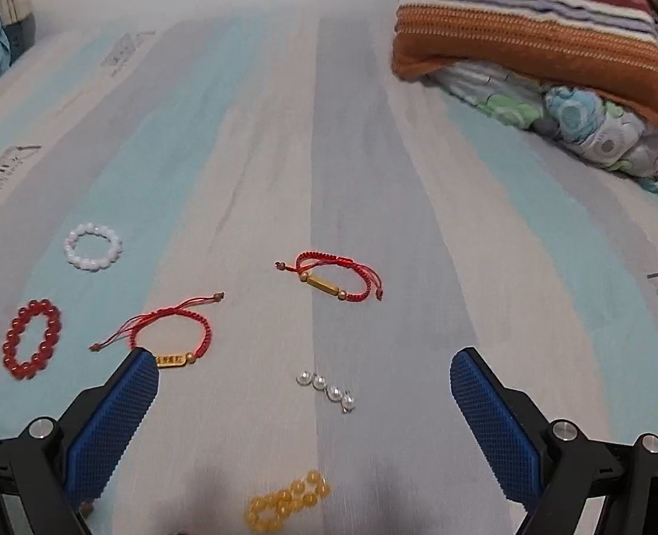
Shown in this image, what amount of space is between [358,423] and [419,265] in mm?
174

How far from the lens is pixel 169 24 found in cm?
83.9

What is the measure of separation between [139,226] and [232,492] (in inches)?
11.25

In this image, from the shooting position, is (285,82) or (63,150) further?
(285,82)

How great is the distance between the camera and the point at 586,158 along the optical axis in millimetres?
605

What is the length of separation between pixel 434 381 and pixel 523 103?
2.196ft

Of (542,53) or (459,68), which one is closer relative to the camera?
(542,53)

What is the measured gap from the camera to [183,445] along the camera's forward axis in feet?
0.728

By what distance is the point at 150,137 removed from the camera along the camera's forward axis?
48.6cm

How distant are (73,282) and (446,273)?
37.7 centimetres

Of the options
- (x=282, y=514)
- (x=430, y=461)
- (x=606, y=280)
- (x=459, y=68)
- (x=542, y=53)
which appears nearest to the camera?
(x=282, y=514)

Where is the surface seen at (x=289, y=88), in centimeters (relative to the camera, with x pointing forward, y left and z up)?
(63.9, 7.3, 34.5)

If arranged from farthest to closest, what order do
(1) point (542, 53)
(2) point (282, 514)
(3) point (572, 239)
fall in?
1. (1) point (542, 53)
2. (3) point (572, 239)
3. (2) point (282, 514)

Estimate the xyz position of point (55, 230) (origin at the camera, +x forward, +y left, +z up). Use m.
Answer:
(0.334, 0.317, 0.039)

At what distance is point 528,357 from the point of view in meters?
0.300

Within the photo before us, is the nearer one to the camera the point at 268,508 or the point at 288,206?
the point at 268,508

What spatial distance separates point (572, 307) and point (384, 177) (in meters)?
0.288

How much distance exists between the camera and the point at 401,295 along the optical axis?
0.333m

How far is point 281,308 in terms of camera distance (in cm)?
30.7

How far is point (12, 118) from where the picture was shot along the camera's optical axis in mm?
519

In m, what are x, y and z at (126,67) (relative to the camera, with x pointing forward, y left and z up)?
(0.684, 0.488, 0.485)

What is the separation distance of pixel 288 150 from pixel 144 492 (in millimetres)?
442

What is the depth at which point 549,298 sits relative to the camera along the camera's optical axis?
349mm
